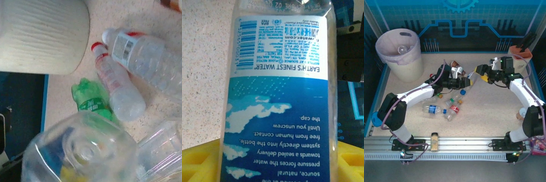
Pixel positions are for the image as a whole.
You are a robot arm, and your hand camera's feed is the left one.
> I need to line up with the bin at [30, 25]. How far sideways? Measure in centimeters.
Should be 13.3 centimeters to the left.
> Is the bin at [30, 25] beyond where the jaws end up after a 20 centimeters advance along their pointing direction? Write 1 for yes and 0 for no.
1
